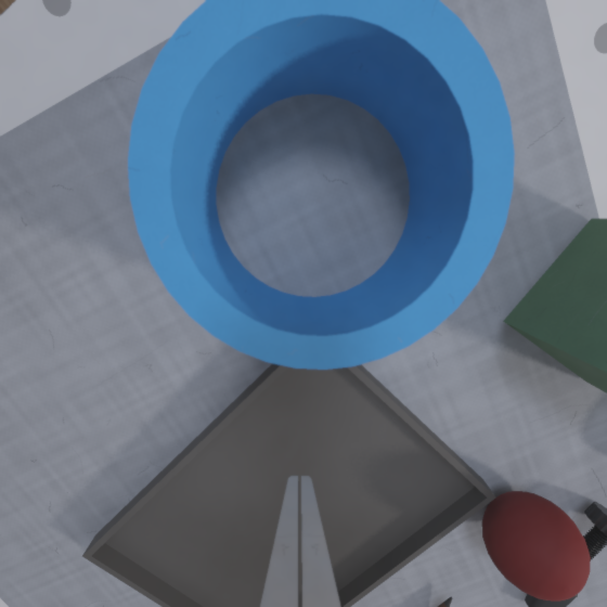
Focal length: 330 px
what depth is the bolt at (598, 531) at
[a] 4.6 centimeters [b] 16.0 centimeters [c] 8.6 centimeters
b

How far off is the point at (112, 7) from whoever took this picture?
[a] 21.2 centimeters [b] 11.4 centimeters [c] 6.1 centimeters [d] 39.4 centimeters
b

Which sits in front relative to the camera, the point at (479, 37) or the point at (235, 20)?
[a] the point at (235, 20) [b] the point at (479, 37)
a

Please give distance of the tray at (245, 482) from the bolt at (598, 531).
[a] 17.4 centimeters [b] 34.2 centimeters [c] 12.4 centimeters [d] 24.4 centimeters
a

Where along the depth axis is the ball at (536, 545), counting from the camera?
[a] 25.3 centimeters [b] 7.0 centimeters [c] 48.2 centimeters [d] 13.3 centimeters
d

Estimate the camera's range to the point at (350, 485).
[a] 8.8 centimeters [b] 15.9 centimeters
b

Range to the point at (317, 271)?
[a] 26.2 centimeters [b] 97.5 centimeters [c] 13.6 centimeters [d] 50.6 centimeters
c

